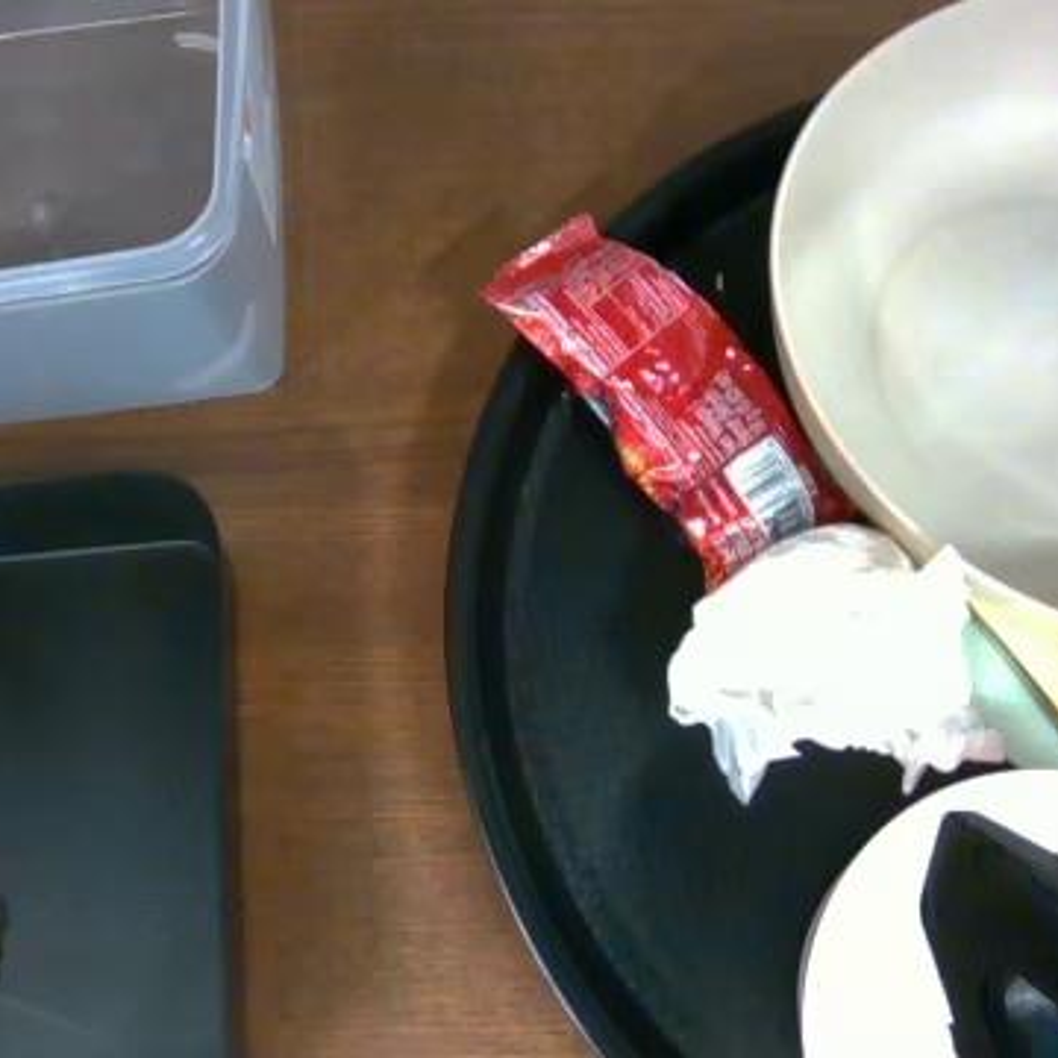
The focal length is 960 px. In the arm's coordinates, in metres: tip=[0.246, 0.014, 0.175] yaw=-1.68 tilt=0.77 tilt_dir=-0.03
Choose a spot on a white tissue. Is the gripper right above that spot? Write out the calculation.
White tissue: pixel (815, 659)
Going straight down, the gripper lands at: (511, 848)
Error right in the picture: about 0.079 m
Error up in the picture: about 0.047 m
Picture right, in the arm's axes = (cos(yaw), sin(yaw)) = (cos(-1.68), sin(-1.68)) = (-0.109, -0.994)
Picture up, in the arm's axes = (-sin(yaw), cos(yaw)) = (0.994, -0.109)
Move = error right * picture right + error up * picture up = 0.079 * (-0.109, -0.994) + 0.047 * (0.994, -0.109) = (0.038, -0.084) m
New position = tip + move = (0.246, 0.014) + (0.038, -0.084) = (0.284, -0.070) m
Length of the move = sqrt(0.038^2 + (-0.084)^2) = 0.092 m
Lined up (within 0.02 m)? 0.092 >= 0.02, so no
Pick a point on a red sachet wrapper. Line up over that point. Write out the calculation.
Red sachet wrapper: pixel (601, 307)
Going straight down, the gripper lands at: (511, 848)
Error right in the picture: about 0.028 m
Error up in the picture: about 0.150 m
Picture right, in the arm's axes = (cos(yaw), sin(yaw)) = (cos(-1.68), sin(-1.68)) = (-0.109, -0.994)
Picture up, in the arm's axes = (-sin(yaw), cos(yaw)) = (0.994, -0.109)
Move = error right * picture right + error up * picture up = 0.028 * (-0.109, -0.994) + 0.150 * (0.994, -0.109) = (0.146, -0.044) m
New position = tip + move = (0.246, 0.014) + (0.146, -0.044) = (0.392, -0.030) m
Length of the move = sqrt(0.146^2 + (-0.044)^2) = 0.152 m
Lined up to begin with (within 0.02 m)? 0.152 >= 0.02, so no
